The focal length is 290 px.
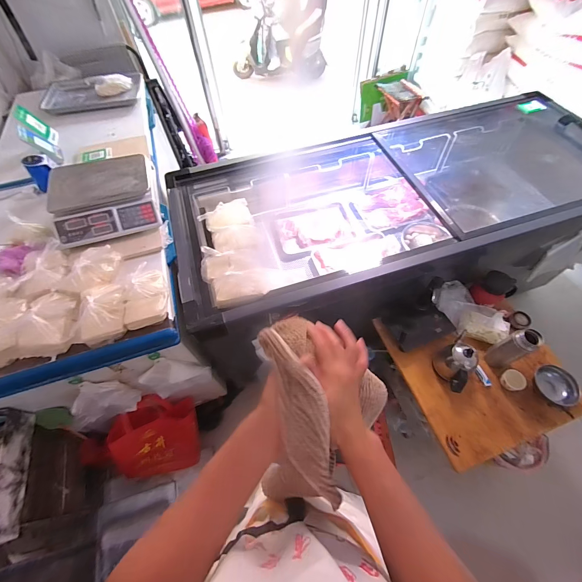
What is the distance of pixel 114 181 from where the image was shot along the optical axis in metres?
1.029

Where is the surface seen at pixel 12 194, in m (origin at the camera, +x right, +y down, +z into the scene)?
(-1.160, -0.402, 1.208)

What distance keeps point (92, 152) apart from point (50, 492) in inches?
55.83

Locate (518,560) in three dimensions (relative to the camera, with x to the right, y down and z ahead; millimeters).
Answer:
(1078, 1276, 1374)

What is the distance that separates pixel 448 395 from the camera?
3.720 feet

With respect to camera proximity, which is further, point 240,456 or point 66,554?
point 66,554

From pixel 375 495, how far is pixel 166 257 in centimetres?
94.2

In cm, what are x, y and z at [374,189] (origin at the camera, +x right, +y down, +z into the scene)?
(48.8, -59.7, 170.2)

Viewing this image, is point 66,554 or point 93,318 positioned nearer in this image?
point 93,318

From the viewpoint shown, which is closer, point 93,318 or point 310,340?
point 310,340

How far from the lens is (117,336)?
833 mm

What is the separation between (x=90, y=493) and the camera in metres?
1.267

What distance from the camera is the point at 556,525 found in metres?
1.409

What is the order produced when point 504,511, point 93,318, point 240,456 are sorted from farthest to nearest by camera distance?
point 504,511, point 93,318, point 240,456

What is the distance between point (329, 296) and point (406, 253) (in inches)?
14.42

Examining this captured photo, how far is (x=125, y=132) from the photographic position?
1.511m

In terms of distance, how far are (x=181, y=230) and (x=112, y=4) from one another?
6.285 ft

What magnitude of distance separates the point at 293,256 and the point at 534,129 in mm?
1481

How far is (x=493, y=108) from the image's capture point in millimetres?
1678

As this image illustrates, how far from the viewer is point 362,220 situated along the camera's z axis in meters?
1.601

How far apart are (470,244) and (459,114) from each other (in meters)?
1.212

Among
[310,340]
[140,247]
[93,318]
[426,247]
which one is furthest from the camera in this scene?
[426,247]

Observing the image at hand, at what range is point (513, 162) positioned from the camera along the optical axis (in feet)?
5.587
